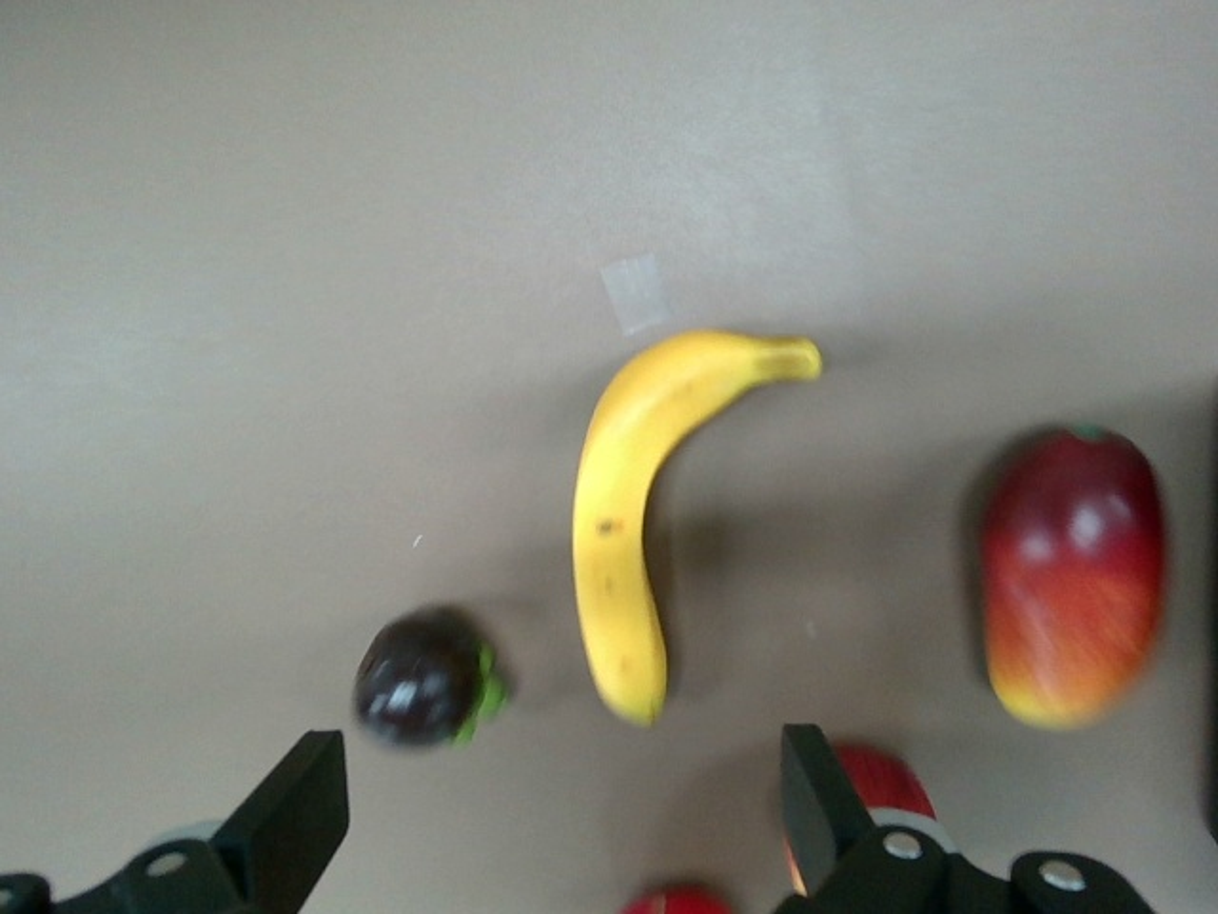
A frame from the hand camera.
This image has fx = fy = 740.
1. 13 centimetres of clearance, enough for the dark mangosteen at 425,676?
yes
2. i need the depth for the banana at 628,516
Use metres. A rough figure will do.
The banana at 628,516 sits about 0.31 metres away.
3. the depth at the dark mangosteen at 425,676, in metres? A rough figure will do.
Looks like 0.33 metres.
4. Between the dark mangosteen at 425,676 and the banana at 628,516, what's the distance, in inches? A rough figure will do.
About 5 inches, straight-line.
